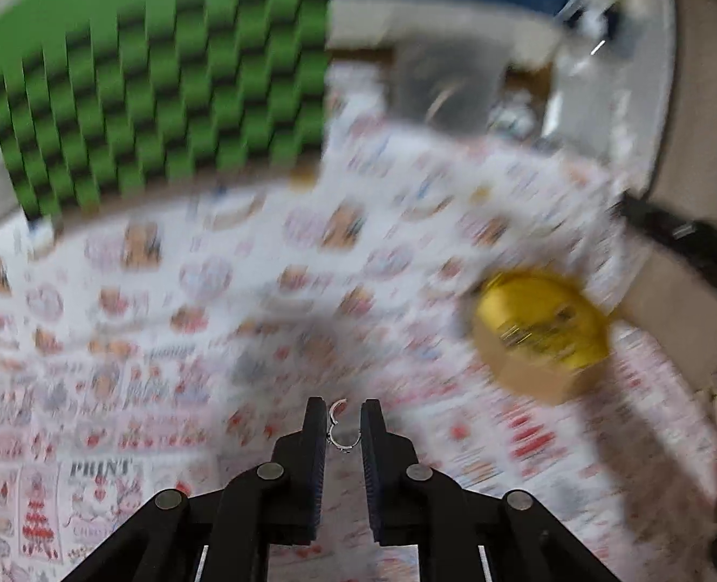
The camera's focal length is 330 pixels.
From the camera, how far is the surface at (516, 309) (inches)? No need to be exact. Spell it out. Eleven inches.
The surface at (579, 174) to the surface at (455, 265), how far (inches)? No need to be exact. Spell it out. Six inches.
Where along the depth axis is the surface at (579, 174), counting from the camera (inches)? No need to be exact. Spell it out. Ten inches.
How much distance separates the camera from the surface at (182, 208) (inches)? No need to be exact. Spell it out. Seven inches.
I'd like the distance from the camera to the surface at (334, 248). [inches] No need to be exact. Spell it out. Nine inches.
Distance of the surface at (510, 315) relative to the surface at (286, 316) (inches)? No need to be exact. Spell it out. Seven inches.
